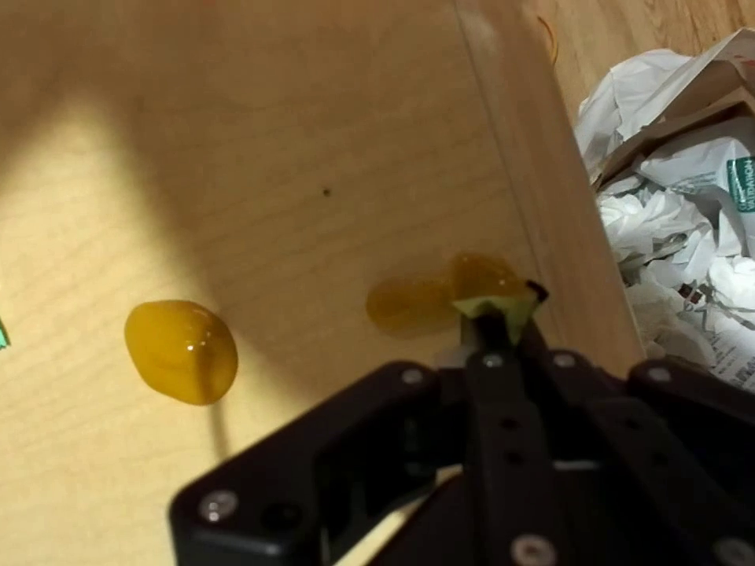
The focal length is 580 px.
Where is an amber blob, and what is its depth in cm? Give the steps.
Pixel: (180, 340)
Edge pixels: (163, 393), (197, 304)
Size in the image = sqrt((197 - 163)^2 + (393 - 304)^2) = 95 px
Actual size: about 3.6 cm
Distance from the camera = focal length * actual size / size in the image = 580 * 3.6 / 95 = 22.0 cm
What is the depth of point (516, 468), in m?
0.087
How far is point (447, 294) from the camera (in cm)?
19.2
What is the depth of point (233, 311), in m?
0.216
